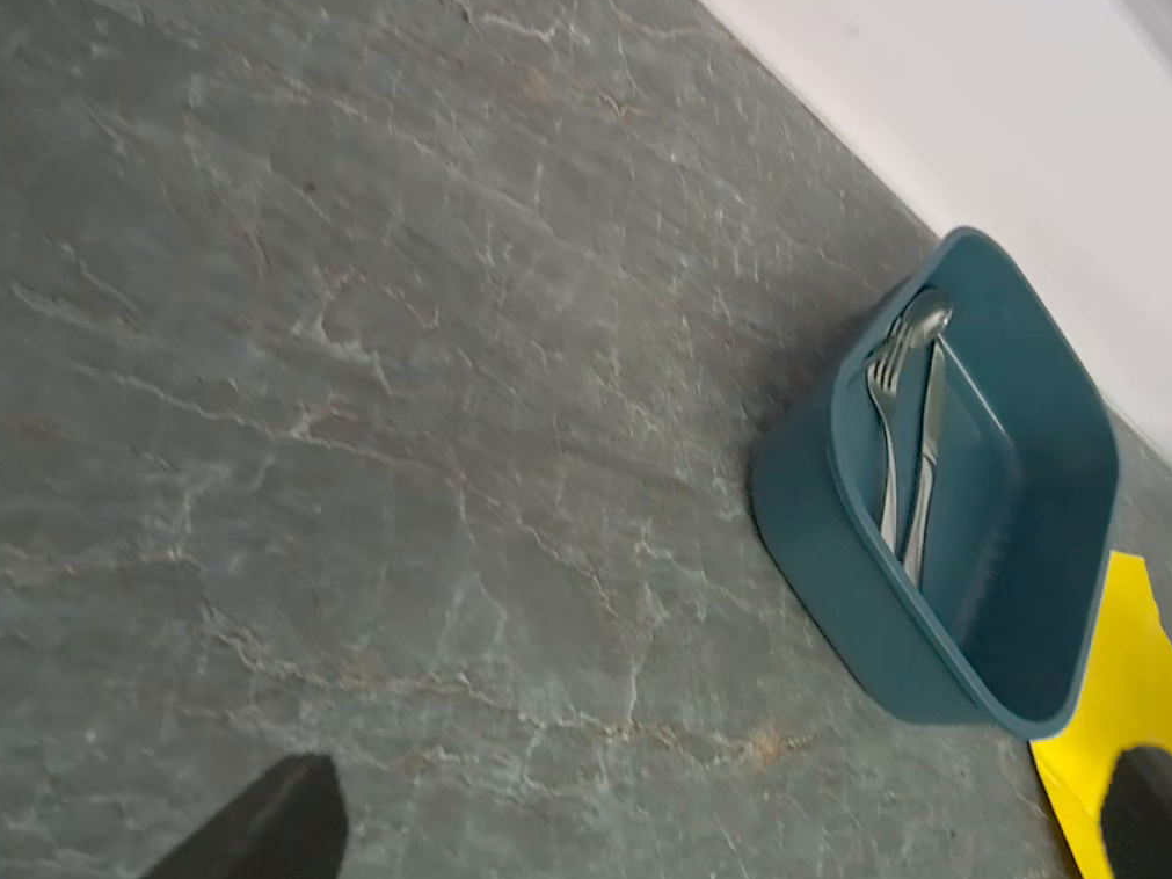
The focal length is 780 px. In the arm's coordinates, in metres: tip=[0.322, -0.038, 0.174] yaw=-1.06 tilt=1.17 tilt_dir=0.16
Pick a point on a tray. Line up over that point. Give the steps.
Tray: pixel (819, 563)
Where the gripper would land: (296, 862)
Error right in the image ≈ 0.164 m
Error up in the image ≈ 0.098 m
Image right, in the arm's axes = (cos(yaw), sin(yaw)) = (cos(-1.06), sin(-1.06)) = (0.489, -0.872)
Image up, in the arm's axes = (-sin(yaw), cos(yaw)) = (0.872, 0.489)
Move = error right · image right + error up · image up = 0.164 · (0.489, -0.872) + 0.098 · (0.872, 0.489) = (0.166, -0.095) m
Target = tip + move = (0.322, -0.038) + (0.166, -0.095) = (0.488, -0.133) m
Length of the move = √(0.166² + (-0.095)²) = 0.191 m
Lined up already (within 0.02 m)? 0.191 ≥ 0.02, so no
